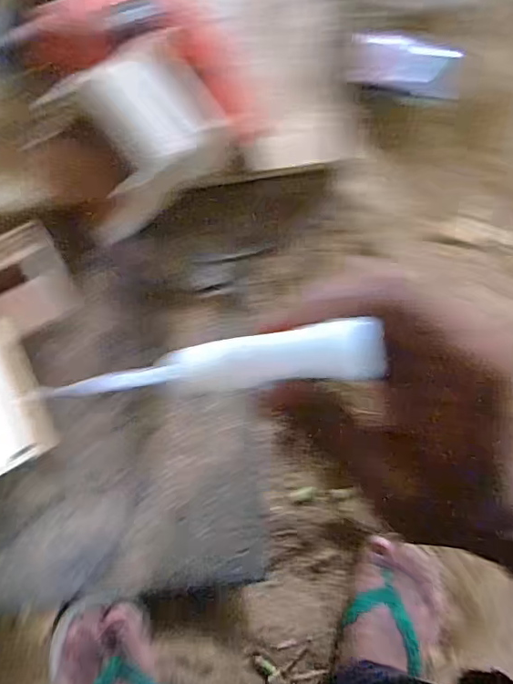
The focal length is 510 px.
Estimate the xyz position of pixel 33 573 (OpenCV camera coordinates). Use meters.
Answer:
(-0.232, 0.241, 0.504)

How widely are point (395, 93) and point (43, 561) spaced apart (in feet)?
2.067

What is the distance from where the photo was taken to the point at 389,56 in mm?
584

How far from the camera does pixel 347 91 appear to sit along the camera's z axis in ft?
1.919

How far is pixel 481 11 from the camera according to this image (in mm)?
653

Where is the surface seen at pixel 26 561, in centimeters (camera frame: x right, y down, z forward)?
(-23.6, 22.6, 49.9)

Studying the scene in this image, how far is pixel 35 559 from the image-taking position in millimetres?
503

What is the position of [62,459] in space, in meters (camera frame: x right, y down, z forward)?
(-0.198, 0.120, 0.500)

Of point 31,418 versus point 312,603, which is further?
point 312,603

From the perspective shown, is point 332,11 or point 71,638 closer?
point 71,638

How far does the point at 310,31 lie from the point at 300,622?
0.656 m

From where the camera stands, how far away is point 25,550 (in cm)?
49.8

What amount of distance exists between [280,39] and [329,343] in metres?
0.544

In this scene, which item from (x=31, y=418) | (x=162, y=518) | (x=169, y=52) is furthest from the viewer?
(x=162, y=518)

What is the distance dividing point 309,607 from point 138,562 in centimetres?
20.3

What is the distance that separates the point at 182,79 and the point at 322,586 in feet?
1.763

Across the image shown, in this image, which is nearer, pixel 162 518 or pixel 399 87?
pixel 162 518

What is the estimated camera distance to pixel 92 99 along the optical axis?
42.6 centimetres

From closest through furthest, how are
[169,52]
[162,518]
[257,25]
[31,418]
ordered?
[31,418] < [169,52] < [162,518] < [257,25]

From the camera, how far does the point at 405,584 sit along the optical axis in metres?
0.559

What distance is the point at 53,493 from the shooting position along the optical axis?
501 millimetres

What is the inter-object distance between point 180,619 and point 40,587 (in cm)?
15.0

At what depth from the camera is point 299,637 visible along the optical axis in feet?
1.839
